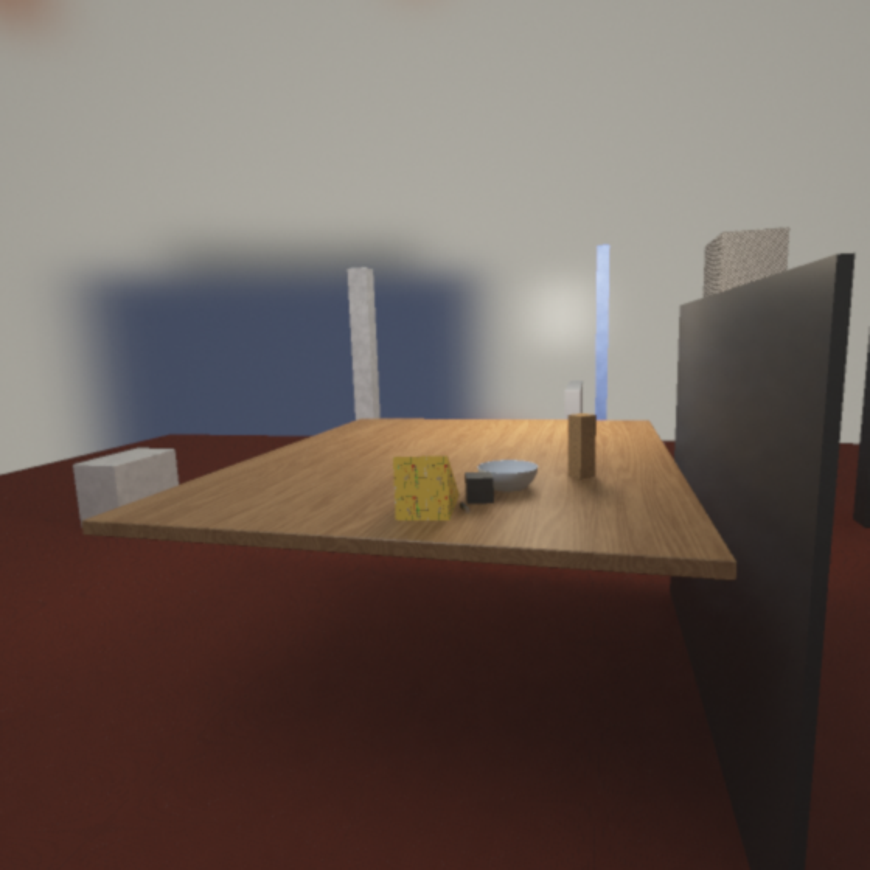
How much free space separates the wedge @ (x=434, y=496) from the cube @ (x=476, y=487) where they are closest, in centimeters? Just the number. 1.4
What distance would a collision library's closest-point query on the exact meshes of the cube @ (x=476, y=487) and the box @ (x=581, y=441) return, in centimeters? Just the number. 24.5
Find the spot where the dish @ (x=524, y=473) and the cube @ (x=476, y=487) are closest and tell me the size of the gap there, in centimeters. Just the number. 2.1
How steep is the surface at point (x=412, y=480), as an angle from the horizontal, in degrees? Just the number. 90
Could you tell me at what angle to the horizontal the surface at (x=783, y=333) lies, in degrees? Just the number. 90
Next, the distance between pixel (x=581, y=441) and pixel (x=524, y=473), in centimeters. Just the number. 18.4
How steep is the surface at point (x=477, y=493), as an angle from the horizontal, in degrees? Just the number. 90
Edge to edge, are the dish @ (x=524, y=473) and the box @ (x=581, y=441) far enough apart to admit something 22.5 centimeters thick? no
